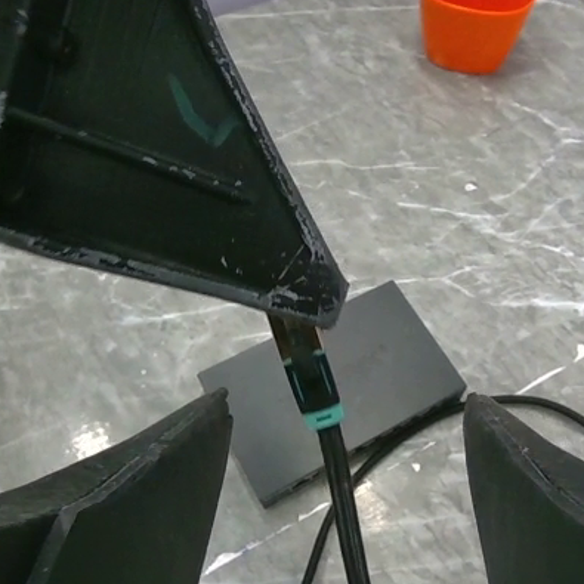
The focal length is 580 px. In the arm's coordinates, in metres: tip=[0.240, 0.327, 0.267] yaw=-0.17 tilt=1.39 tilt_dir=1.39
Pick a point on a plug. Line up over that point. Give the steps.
Plug: pixel (311, 371)
Going straight down, the gripper lands at: (344, 425)
Error right in the image ≈ -0.009 m
Error up in the image ≈ 0.011 m
Image right, in the arm's axes = (cos(yaw), sin(yaw)) = (cos(-0.17), sin(-0.17)) = (0.986, -0.169)
Image up, in the arm's axes = (-sin(yaw), cos(yaw)) = (0.169, 0.986)
Move = error right · image right + error up · image up = -0.009 · (0.986, -0.169) + 0.011 · (0.169, 0.986) = (-0.007, 0.012) m
Goal = tip + move = (0.240, 0.327) + (-0.007, 0.012) = (0.233, 0.339) m
Length of the move = √((-0.007)² + 0.012²) = 0.014 m
Already lined up (within 0.02 m)? 0.014 < 0.02, so yes
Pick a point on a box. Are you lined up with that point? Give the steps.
Box: pixel (391, 361)
Going straight down, the gripper lands at: (344, 425)
Error right in the image ≈ 0.028 m
Error up in the image ≈ 0.127 m
Image right, in the arm's axes = (cos(yaw), sin(yaw)) = (cos(-0.17), sin(-0.17)) = (0.986, -0.169)
Image up, in the arm's axes = (-sin(yaw), cos(yaw)) = (0.169, 0.986)
Move = error right · image right + error up · image up = 0.028 · (0.986, -0.169) + 0.127 · (0.169, 0.986) = (0.049, 0.120) m
Goal = tip + move = (0.240, 0.327) + (0.049, 0.120) = (0.289, 0.447) m
Length of the move = √(0.049² + 0.120²) = 0.130 m
Lined up (within 0.02 m)? 0.130 ≥ 0.02, so no
